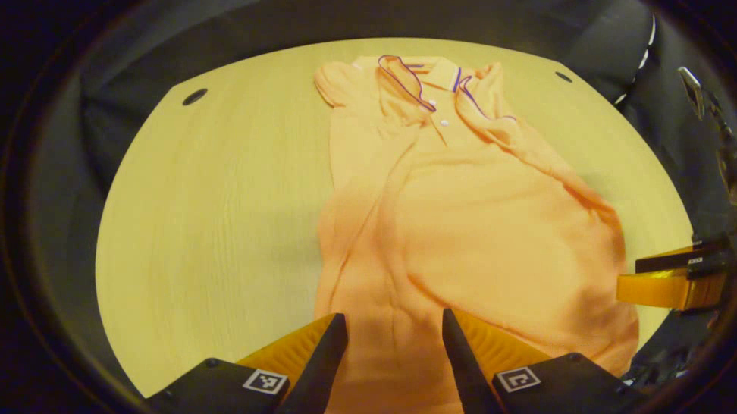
Which is nearest the camera out of the spot at pixel x=474, y=370 and the spot at pixel x=306, y=290? Reply in plain English.
From the camera's viewpoint, the closer of the spot at pixel x=474, y=370 and the spot at pixel x=306, y=290 is the spot at pixel x=474, y=370.
Give me the range from the camera to the spot at pixel x=527, y=293. I need it in centimeters. Reply in plain English.
Along the camera's viewing axis, the spot at pixel x=527, y=293 is 15.4 cm out.
how about the spot at pixel x=512, y=78, is it farther than 60 cm from the camera
(Y/N)
N.
What's the as-the-crow-flies distance from the spot at pixel x=527, y=293 to the spot at pixel x=262, y=303 in centimeters? Reply in plain English.
The vector from the spot at pixel x=527, y=293 to the spot at pixel x=262, y=303 has a length of 21.3 cm.
From this vantage point, how far off is the spot at pixel x=367, y=148 in centimeters? Reply in plain English.
In camera coordinates, the spot at pixel x=367, y=148 has a depth of 24.0 cm.
How far does the camera sit from the spot at pixel x=262, y=303 in centimeters? Reply in plain English.
The image puts the spot at pixel x=262, y=303 at a depth of 16.5 cm.
What's the depth to the spot at pixel x=412, y=83 in centimeters? Reply in plain English.
The distance between the lens and the spot at pixel x=412, y=83 is 29.2 cm.
